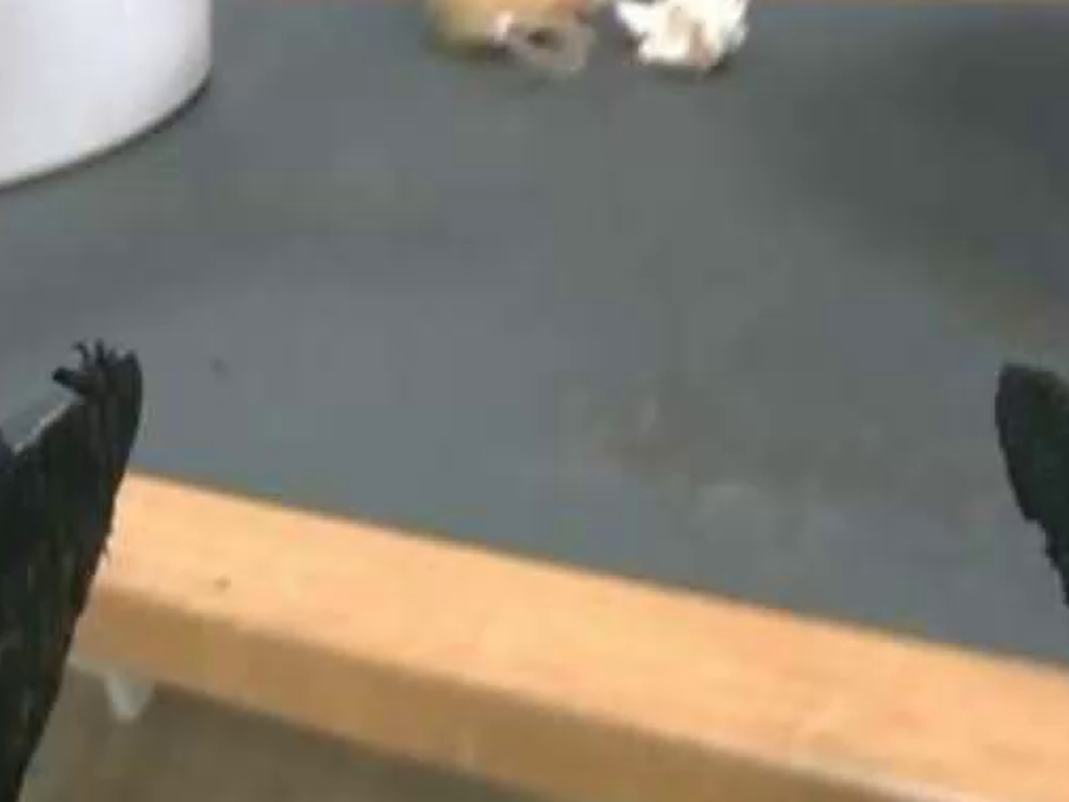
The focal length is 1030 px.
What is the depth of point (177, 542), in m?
0.27
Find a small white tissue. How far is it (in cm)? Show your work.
Pixel: (688, 30)
Edges: (637, 43), (747, 4)
Size in the image = sqrt((747 - 637)^2 + (43 - 4)^2) = 117 px
Real size: about 5.1 cm
Depth = focal length * real size / size in the image = 1030 * 5.1 / 117 = 44.9 cm
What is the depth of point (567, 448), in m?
0.28
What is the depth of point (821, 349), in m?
0.30
